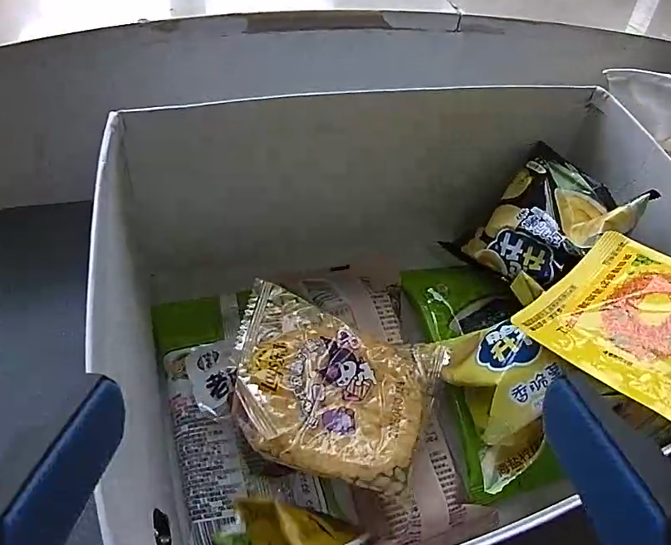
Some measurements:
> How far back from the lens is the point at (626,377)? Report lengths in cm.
~17 centimetres.
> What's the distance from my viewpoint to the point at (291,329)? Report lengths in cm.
~23 centimetres.
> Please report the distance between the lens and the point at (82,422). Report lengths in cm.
~9 centimetres.
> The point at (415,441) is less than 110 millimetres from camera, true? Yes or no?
No.
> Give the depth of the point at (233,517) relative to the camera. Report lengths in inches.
~8 inches.
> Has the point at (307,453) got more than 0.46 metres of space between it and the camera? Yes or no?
No.
